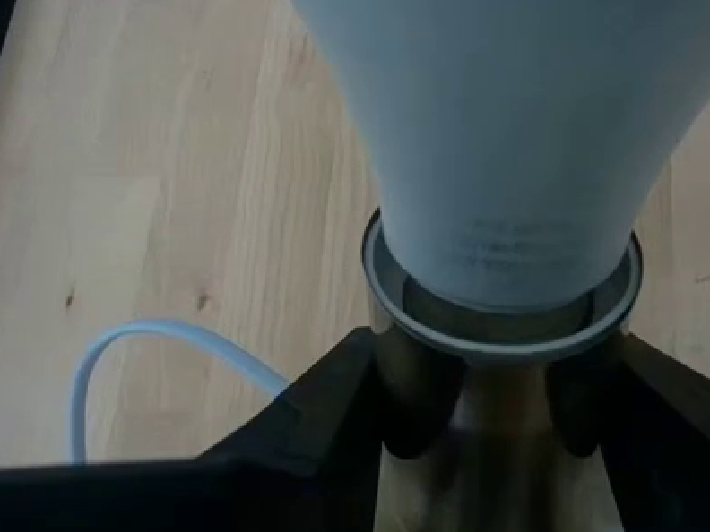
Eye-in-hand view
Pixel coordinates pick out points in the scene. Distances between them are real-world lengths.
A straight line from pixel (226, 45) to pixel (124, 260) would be 107 millimeters long.
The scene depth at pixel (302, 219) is 236 millimeters.
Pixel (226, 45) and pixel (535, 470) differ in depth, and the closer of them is pixel (535, 470).
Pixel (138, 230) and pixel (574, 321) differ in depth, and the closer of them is pixel (574, 321).
